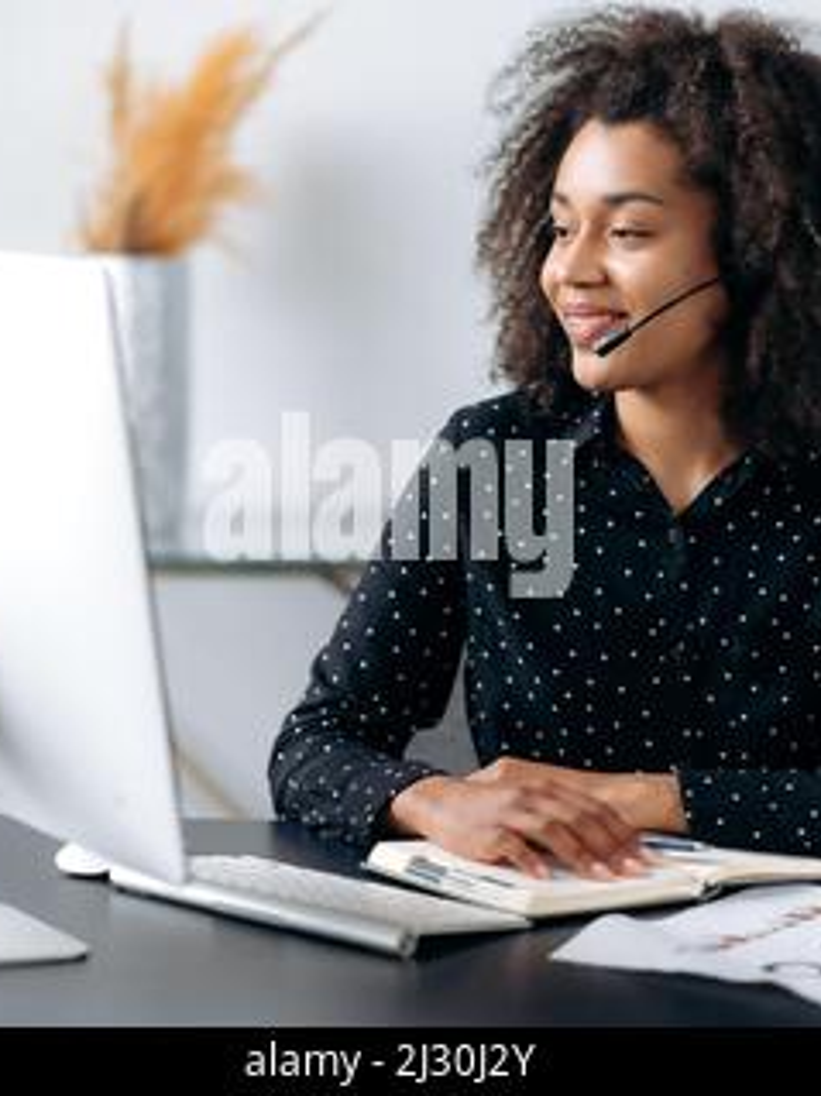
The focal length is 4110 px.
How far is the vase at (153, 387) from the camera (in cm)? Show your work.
Edges: (140, 257), (175, 551)
Real span across the view ~ 28.5 cm
Span in the image = sqrt((175 - 140)**2 + (551 - 257)**2) = 296 px
Distance from the camera = focal length * real span / span in the image = 4110 * 28.5 / 296 = 395.7 cm
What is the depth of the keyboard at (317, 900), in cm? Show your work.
Edges: (108, 869), (527, 926)
Real span across the view ~ 25.6 cm
Span in the image = sqrt((527 - 108)**2 + (926 - 869)**2) = 423 px
Distance from the camera = focal length * real span / span in the image = 4110 * 25.6 / 423 = 248.7 cm
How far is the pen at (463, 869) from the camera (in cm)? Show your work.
Edges: (402, 867), (514, 878)
Real span across the view ~ 7.0 cm
Span in the image = sqrt((514 - 402)**2 + (878 - 867)**2) = 113 px
Distance from the camera = focal length * real span / span in the image = 4110 * 7.0 / 113 = 254.6 cm
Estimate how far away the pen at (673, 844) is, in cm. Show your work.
Edges: (642, 842), (705, 845)
Real span across the view ~ 4.1 cm
Span in the image = sqrt((705 - 642)**2 + (845 - 842)**2) = 63 px
Distance from the camera = focal length * real span / span in the image = 4110 * 4.1 / 63 = 267.5 cm
